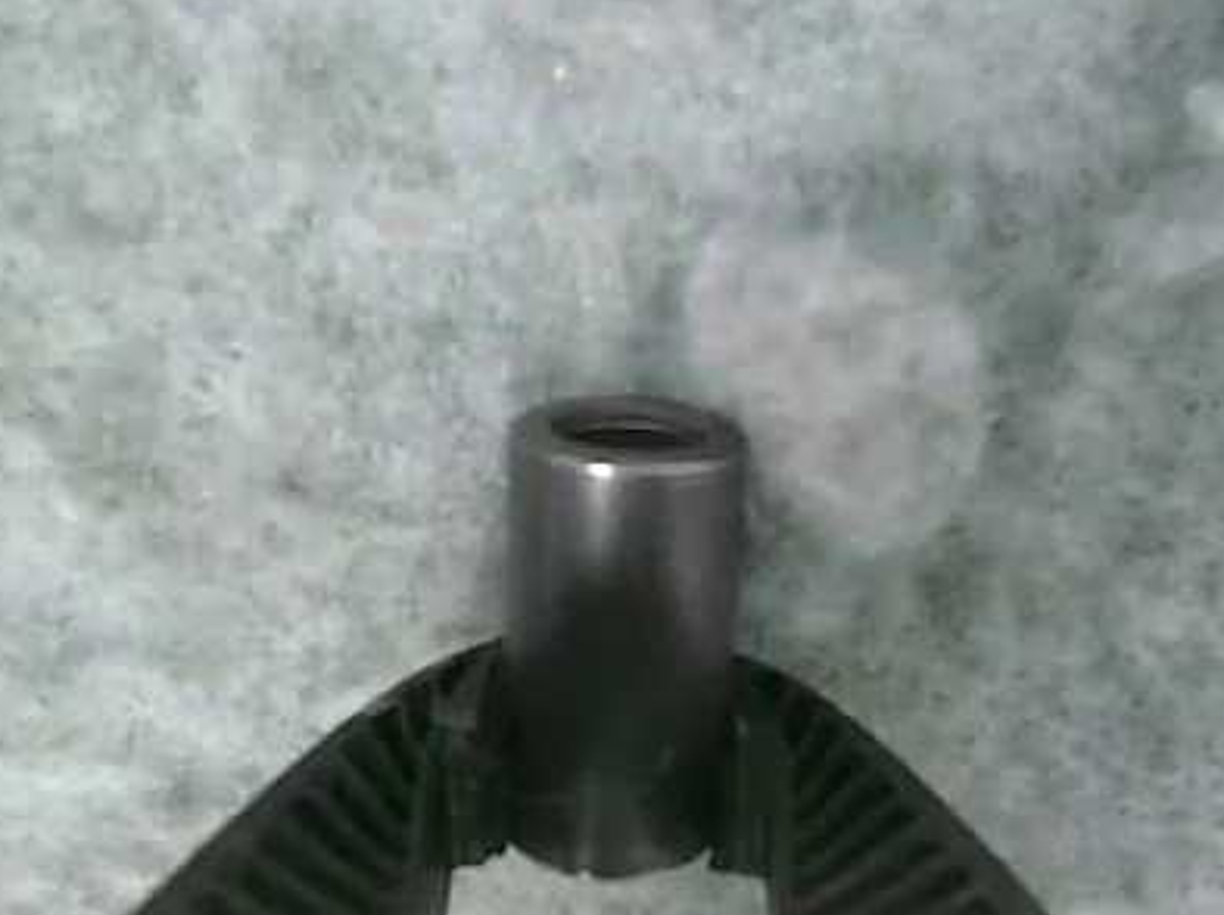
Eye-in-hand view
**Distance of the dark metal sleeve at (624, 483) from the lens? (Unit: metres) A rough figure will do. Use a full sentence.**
The depth of the dark metal sleeve at (624, 483) is 0.11 m.

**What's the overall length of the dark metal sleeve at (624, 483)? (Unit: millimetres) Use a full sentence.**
The true length of the dark metal sleeve at (624, 483), not its pixel size, is 40 mm.

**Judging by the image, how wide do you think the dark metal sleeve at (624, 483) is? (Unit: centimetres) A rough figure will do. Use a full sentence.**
The breadth of the dark metal sleeve at (624, 483) is about 2 cm.

